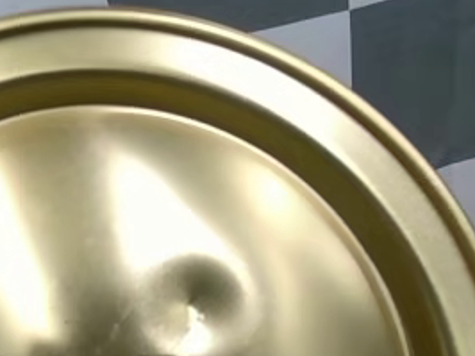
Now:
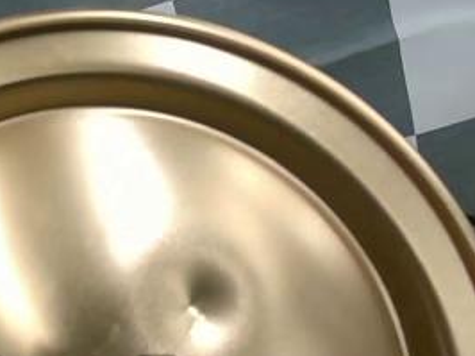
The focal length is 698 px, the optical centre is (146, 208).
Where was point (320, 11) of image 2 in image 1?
out of view
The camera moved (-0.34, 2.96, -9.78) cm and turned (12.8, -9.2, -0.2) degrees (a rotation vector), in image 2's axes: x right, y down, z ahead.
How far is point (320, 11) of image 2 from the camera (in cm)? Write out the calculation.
Same point in image 1: out of view, so can't triangulate
Depth by eye ≈ 52.3 cm
